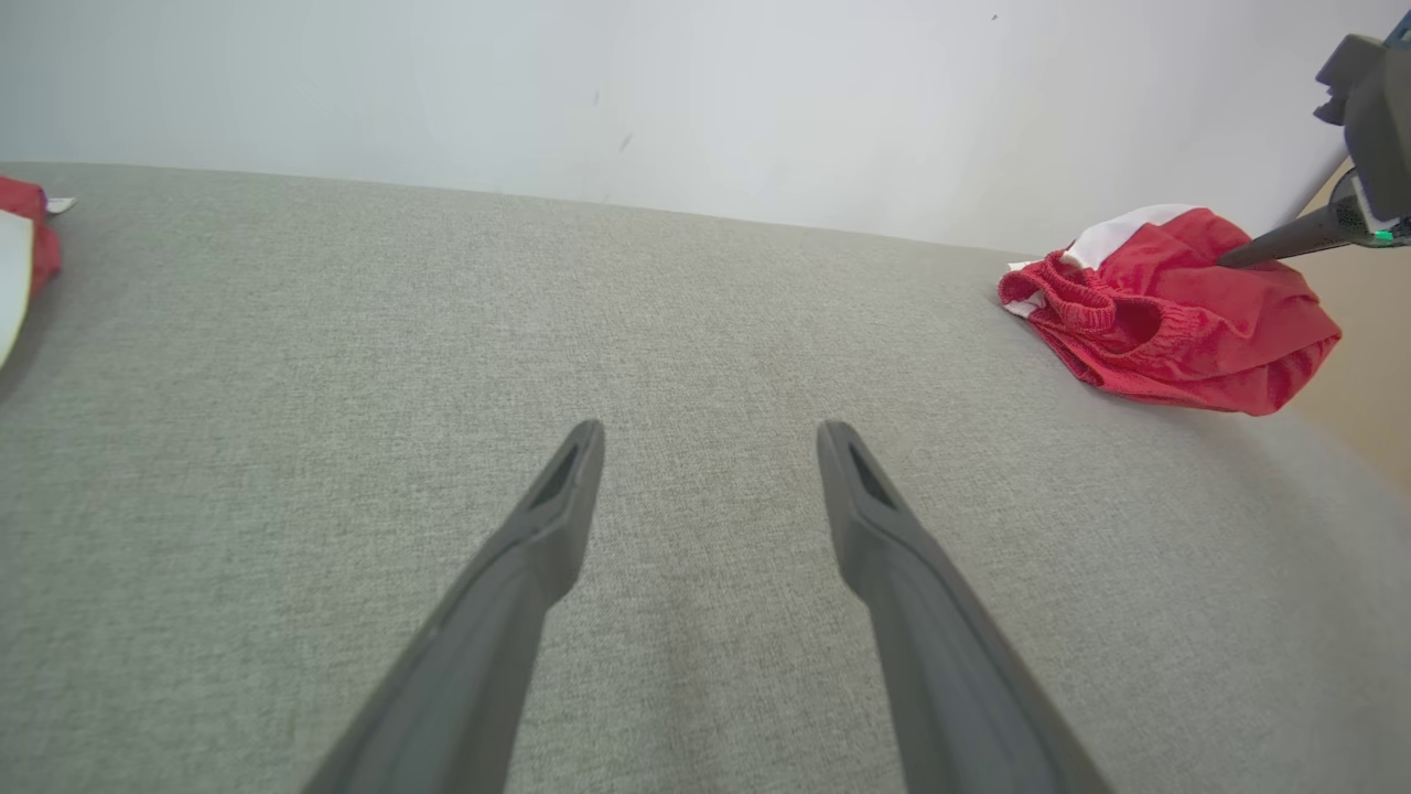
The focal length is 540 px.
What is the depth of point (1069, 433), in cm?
27.8
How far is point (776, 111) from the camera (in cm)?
55.9
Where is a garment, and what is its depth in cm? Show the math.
Position in the image: (1169, 320)
Endpoints: (1075, 240), (1288, 400)
Span in pixels = √((1288 - 1075)² + (400 - 240)²) = 266 px
Physical span ≈ 15.5 cm
Distance from the camera = focal length × physical span / span in pixels = 540 × 15.5 / 266 = 31.5 cm
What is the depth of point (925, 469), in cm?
22.5
